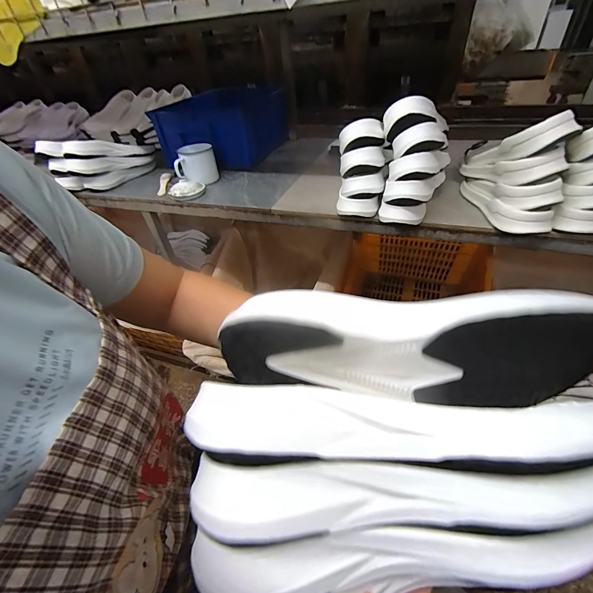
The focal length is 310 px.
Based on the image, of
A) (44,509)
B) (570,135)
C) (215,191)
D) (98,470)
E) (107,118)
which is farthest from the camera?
(107,118)

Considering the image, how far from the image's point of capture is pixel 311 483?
18.7 cm

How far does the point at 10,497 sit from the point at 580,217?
0.79m

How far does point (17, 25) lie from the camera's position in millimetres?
668

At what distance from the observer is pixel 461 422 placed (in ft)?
0.57

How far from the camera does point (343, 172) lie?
2.116 ft

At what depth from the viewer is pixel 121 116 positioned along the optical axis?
4.247ft

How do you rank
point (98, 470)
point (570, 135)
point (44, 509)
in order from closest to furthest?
1. point (44, 509)
2. point (98, 470)
3. point (570, 135)

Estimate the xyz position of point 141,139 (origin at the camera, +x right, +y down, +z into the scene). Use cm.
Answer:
(-60.3, -61.1, 119.4)

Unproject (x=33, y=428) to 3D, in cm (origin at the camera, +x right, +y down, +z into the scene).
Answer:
(-14.7, 7.4, 17.2)

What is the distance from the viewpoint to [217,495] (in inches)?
7.63

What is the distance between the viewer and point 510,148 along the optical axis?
0.57 m

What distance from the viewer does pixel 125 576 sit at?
201 millimetres

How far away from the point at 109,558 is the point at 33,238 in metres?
0.20

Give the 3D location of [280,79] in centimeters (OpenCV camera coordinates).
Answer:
(-6.1, -82.6, 117.0)

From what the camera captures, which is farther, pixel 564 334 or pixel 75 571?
pixel 564 334

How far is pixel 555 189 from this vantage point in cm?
53.7

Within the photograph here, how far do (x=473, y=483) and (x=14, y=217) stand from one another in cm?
31.9

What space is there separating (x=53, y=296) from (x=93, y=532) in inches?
5.53

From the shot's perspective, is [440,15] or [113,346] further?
[440,15]

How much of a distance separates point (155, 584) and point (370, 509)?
0.569ft

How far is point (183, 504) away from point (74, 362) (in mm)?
190

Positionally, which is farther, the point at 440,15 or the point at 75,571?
the point at 440,15
